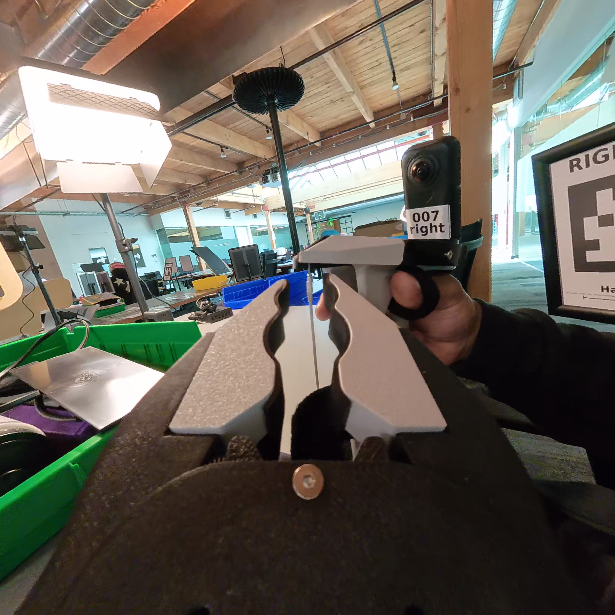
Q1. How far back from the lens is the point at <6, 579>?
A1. Around 6.2 in.

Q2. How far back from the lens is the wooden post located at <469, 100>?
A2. Around 50.7 in.

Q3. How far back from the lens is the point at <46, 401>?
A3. Around 10.5 in.

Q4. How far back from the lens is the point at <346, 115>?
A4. Around 196.0 in.

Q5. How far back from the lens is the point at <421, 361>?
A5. Around 3.2 in.

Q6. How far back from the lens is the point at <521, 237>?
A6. Around 181.7 in.

